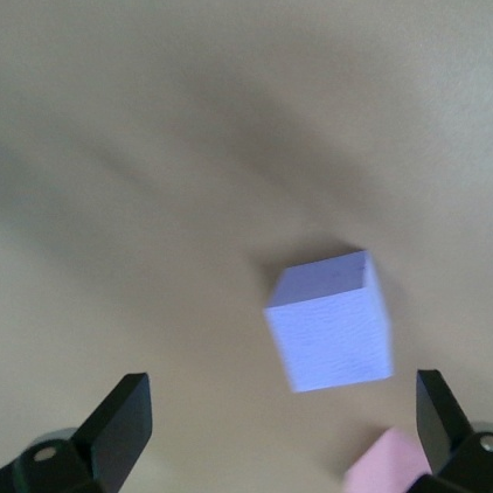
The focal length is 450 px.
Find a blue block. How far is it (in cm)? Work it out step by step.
Location: (327, 320)
Edge pixels: (314, 263), (342, 385)
Apparent size = √((342 - 314)² + (385 - 263)²) = 125 px
Actual size ≈ 7.8 cm
Depth = focal length · actual size / apparent size = 450 · 7.8 / 125 = 28.1 cm
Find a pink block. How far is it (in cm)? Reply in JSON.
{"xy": [393, 464], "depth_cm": 31.6}
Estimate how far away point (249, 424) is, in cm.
36.4
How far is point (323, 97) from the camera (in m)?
0.279
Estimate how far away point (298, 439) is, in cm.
36.2
